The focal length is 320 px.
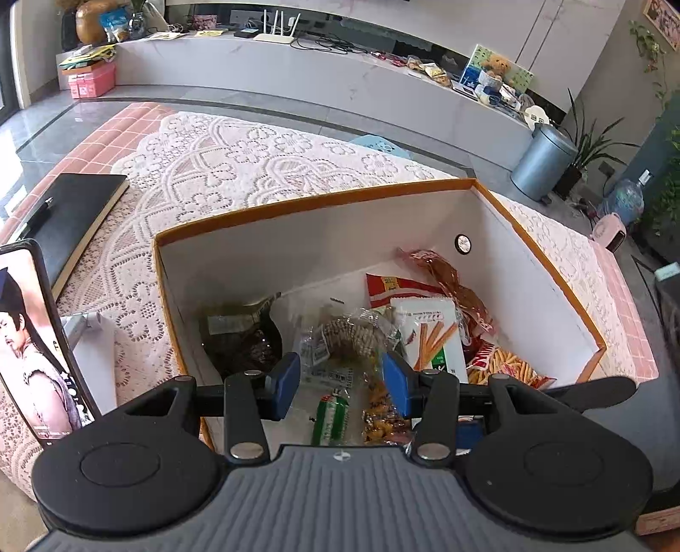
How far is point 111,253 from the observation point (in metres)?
0.26

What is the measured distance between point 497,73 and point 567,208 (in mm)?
906

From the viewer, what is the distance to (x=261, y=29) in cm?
123.7

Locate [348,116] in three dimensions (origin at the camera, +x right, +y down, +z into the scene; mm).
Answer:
(33, -836, 1428)

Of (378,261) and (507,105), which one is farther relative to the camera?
(507,105)

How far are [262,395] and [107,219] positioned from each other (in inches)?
12.88

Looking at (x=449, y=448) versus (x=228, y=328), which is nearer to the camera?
(x=449, y=448)

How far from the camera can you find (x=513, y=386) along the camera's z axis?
0.278 feet

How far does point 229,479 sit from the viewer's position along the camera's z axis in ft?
0.17

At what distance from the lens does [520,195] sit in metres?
1.43

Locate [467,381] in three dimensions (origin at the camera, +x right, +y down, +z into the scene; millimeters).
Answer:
(101, 79, 234)

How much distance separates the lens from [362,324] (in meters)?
0.22

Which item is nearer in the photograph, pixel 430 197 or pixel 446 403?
pixel 446 403

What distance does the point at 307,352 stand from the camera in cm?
22.4

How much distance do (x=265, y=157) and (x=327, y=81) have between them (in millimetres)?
1227

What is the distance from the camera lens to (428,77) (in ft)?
4.31

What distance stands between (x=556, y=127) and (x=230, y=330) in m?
2.09
